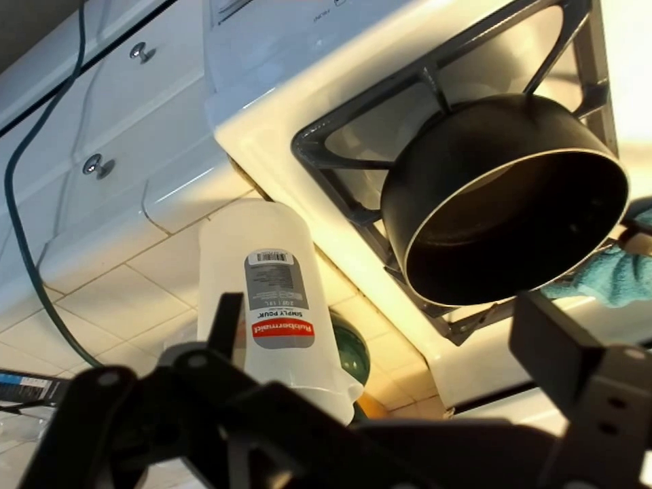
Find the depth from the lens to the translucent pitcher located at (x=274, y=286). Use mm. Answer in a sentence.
As far as I can tell, the translucent pitcher located at (x=274, y=286) is 400 millimeters from the camera.

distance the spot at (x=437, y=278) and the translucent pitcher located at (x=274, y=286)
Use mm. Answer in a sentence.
Taking depth into account, the spot at (x=437, y=278) and the translucent pitcher located at (x=274, y=286) are 178 millimeters apart.

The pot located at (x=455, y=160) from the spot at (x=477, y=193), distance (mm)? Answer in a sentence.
The 3D distance between the pot located at (x=455, y=160) and the spot at (x=477, y=193) comes to 159 millimeters.

